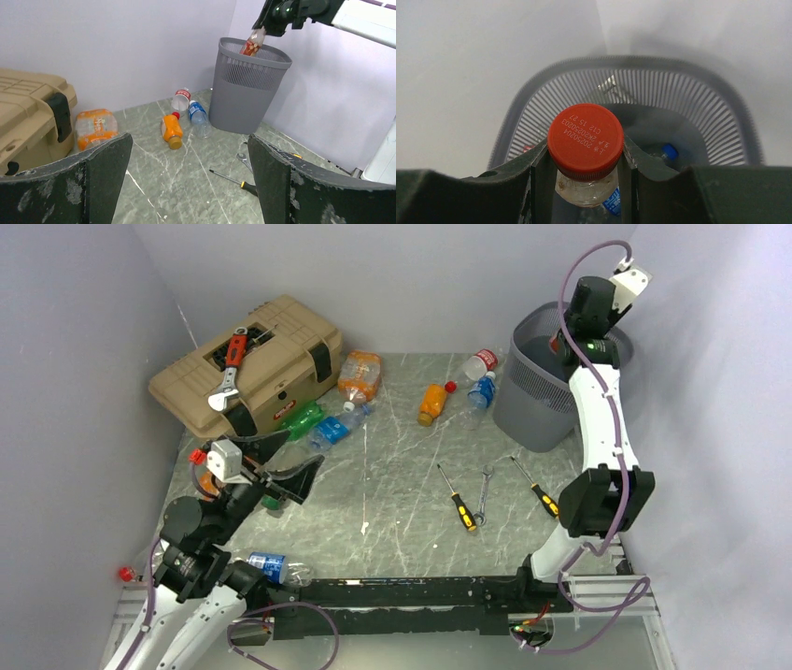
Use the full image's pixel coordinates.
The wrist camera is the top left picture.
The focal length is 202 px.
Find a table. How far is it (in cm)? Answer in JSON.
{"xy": [154, 196], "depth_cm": 49.3}
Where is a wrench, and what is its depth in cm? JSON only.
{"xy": [243, 160], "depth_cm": 65.3}
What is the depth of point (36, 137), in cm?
36.6
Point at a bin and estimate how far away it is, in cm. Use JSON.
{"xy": [238, 93], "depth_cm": 67.7}
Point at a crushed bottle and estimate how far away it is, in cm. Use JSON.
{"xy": [94, 128], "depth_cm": 56.5}
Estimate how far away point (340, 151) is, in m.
0.74
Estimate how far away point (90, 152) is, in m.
0.10
